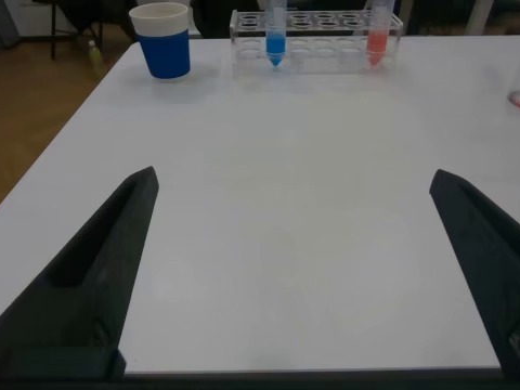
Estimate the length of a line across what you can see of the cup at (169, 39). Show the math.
Physical size ≈ 6.4 cm
Edge pixels: (139, 41), (187, 39)
Size in pixels = sqrt((187 - 139)^2 + (41 - 39)^2) = 48 px
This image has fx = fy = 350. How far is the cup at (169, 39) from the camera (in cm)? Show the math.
Depth = focal length * physical size / size in pixels = 350 * 6.4 / 48 = 46.7 cm
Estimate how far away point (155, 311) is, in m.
0.242
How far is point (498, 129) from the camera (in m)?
0.406
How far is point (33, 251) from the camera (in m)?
0.281
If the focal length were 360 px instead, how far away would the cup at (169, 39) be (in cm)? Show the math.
Depth = focal length * physical size / size in pixels = 360 * 6.4 / 48 = 48.0 cm
